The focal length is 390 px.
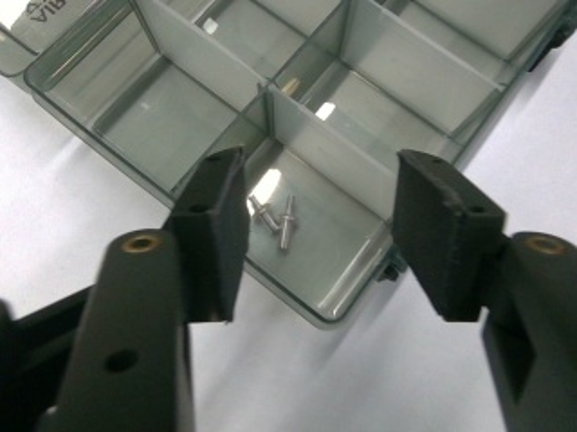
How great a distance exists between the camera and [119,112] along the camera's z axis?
16.8 cm

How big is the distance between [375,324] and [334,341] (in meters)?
0.02

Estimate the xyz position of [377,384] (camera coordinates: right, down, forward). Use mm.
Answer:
(34, 64, 146)

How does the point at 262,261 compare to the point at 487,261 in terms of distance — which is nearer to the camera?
the point at 487,261

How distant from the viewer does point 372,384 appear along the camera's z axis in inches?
5.75

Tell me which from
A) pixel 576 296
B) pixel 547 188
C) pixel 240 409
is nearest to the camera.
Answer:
pixel 576 296

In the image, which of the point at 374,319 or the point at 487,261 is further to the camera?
the point at 374,319

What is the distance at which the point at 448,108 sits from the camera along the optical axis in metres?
0.15

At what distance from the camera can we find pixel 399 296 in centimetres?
15.4

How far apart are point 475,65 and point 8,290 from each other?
22.0cm

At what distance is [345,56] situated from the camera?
0.561 feet

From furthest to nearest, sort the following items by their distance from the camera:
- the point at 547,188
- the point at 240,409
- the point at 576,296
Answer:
1. the point at 547,188
2. the point at 240,409
3. the point at 576,296

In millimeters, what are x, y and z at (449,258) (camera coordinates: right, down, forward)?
(33, 9, 78)

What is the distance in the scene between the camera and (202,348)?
14.9cm

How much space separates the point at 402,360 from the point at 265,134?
0.10 meters

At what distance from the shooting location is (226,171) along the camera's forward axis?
3.58 inches

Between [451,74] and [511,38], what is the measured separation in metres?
0.05

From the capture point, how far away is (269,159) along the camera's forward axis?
164mm

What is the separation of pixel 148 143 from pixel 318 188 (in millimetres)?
74

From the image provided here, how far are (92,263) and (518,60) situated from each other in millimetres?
199

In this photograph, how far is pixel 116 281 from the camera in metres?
0.07

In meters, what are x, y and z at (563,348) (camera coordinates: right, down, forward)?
(0.037, 0.018, 0.052)

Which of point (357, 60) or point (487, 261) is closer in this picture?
point (487, 261)
